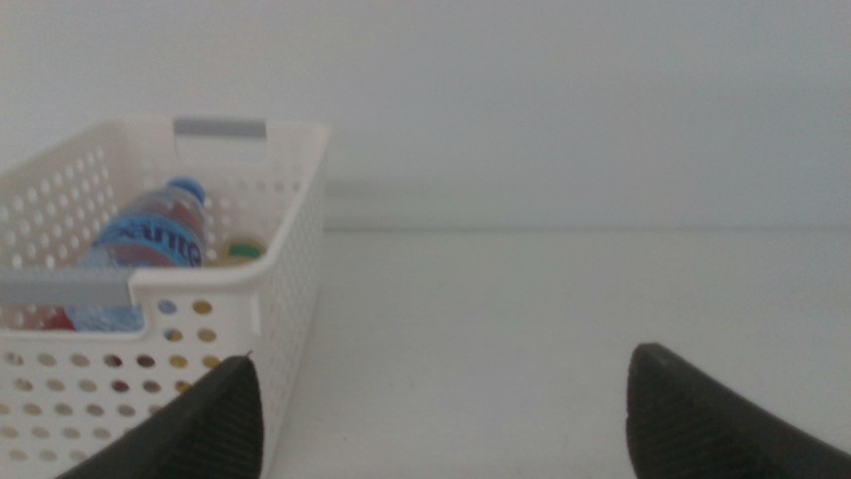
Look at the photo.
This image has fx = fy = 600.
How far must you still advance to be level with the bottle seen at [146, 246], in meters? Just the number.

0.241

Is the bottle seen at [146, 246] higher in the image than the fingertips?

yes

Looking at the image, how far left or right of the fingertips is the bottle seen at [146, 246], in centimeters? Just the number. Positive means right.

-17.2

